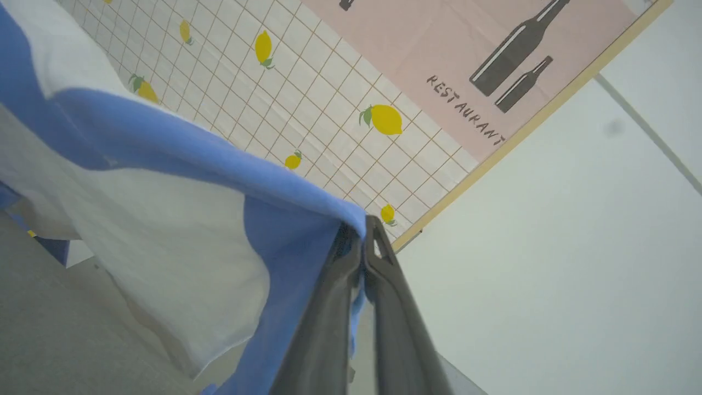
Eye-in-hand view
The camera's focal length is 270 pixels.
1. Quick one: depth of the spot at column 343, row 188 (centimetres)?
57.8 cm.
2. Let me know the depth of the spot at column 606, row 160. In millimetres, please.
576 mm.
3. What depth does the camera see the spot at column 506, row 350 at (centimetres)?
81.1 cm.
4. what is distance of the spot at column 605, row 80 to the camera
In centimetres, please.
52.8 cm.
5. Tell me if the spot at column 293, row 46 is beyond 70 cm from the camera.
No.
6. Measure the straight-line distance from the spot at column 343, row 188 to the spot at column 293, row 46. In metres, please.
0.291 m.
